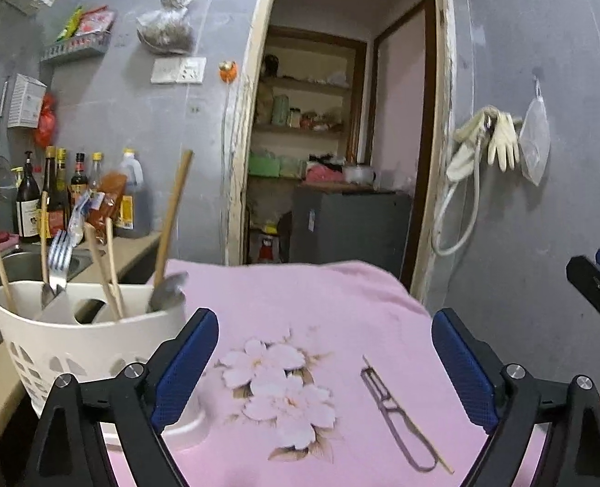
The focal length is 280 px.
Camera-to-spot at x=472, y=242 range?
Relative to the camera, the spot at x=472, y=242 sits at a depth of 35.8 inches.
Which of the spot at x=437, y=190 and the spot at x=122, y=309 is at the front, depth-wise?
Checking the spot at x=437, y=190 against the spot at x=122, y=309, the one with less depth is the spot at x=122, y=309.
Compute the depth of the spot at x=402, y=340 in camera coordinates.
The spot at x=402, y=340 appears at a camera distance of 14.3 inches.
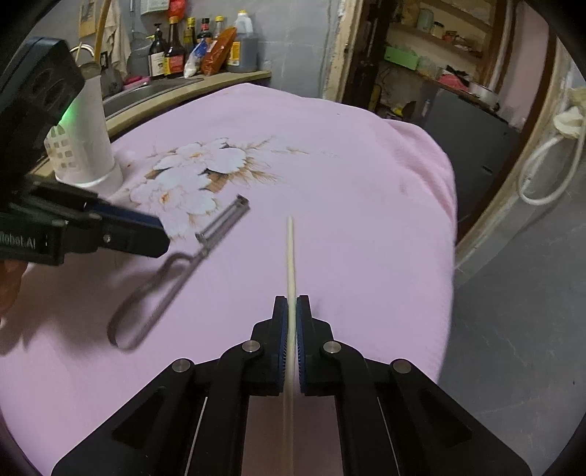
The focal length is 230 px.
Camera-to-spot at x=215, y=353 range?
Relative to the camera, the spot at x=215, y=353 sits at a depth of 4.3 inches.
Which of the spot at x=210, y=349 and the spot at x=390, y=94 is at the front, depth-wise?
Checking the spot at x=210, y=349 against the spot at x=390, y=94, the one with less depth is the spot at x=210, y=349.
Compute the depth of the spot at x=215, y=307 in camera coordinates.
The spot at x=215, y=307 appears at a camera distance of 5.0 inches.
